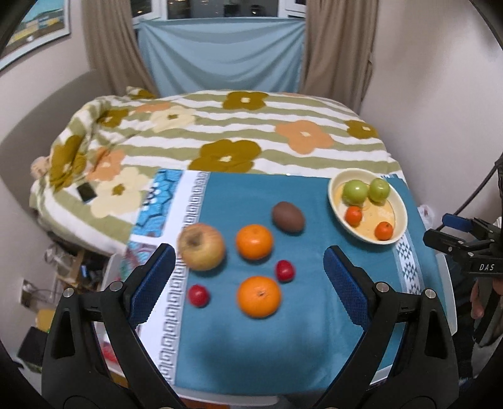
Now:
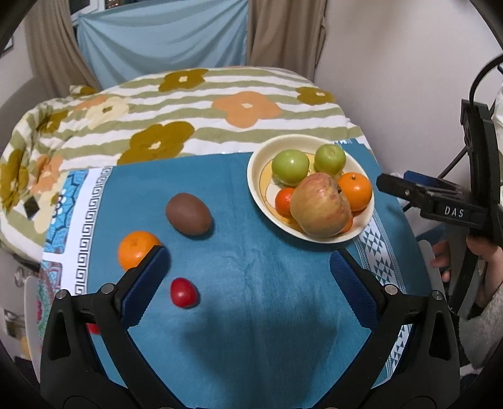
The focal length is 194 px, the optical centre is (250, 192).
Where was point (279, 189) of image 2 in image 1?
[346, 206]
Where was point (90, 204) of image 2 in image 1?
[191, 199]
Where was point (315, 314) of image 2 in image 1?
hidden
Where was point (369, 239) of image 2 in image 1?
[402, 248]
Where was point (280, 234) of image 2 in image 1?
[348, 237]
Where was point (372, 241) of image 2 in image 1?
[403, 249]
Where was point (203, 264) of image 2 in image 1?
[297, 253]
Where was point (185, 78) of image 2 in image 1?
[247, 99]
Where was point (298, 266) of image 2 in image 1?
[357, 260]
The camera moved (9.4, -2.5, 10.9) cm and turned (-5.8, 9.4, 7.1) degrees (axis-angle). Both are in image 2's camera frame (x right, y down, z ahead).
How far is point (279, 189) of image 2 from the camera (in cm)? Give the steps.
Same point in image 1: (346, 206)
Lens distortion: too large to triangulate
Depth by eye ≈ 28.9 cm
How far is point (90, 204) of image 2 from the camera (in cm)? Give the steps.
Same point in image 1: (191, 199)
Lens distortion: too large to triangulate
Depth by eye ≈ 24.8 cm
